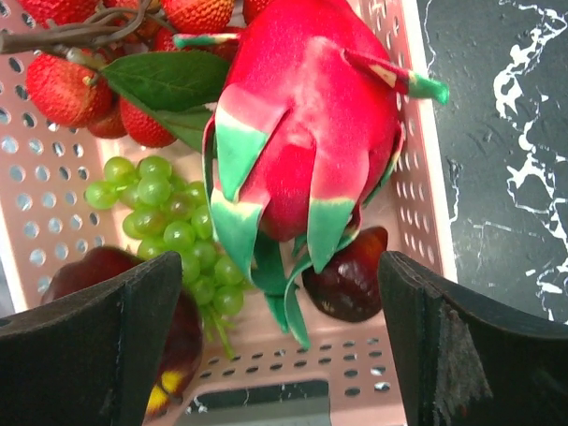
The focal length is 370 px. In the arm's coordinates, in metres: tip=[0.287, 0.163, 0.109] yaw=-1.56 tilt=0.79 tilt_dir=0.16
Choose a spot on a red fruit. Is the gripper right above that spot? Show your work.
Red fruit: at (57, 82)
Spot straight below the gripper: (294, 241)
Error right in the image ≈ -0.107 m
Error up in the image ≈ 0.076 m
Image right, in the arm's axes = (cos(yaw), sin(yaw)) = (cos(-1.56), sin(-1.56)) = (0.011, -1.000)
Image up, in the arm's axes = (-sin(yaw), cos(yaw)) = (1.000, 0.011)
Move = error right × image right + error up × image up = -0.107 × (0.011, -1.000) + 0.076 × (1.000, 0.011) = (0.075, 0.108) m
Goal = tip + move = (0.287, 0.163) + (0.075, 0.108) = (0.362, 0.271) m
Distance to move = √(0.075² + 0.108²) = 0.131 m
Lined up (within 0.02 m)? 0.131 ≥ 0.02, so no
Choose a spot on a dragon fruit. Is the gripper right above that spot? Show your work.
Dragon fruit: at (304, 138)
Spot straight below the gripper: (294, 241)
Error right in the image ≈ 0.010 m
Error up in the image ≈ 0.048 m
Image right, in the arm's axes = (cos(yaw), sin(yaw)) = (cos(-1.56), sin(-1.56)) = (0.011, -1.000)
Image up, in the arm's axes = (-sin(yaw), cos(yaw)) = (1.000, 0.011)
Move = error right × image right + error up × image up = 0.010 × (0.011, -1.000) + 0.048 × (1.000, 0.011) = (0.048, -0.009) m
Goal = tip + move = (0.287, 0.163) + (0.048, -0.009) = (0.335, 0.154) m
Distance to move = √(0.048² + (-0.009)²) = 0.049 m
Lined up (within 0.02 m)? 0.049 ≥ 0.02, so no
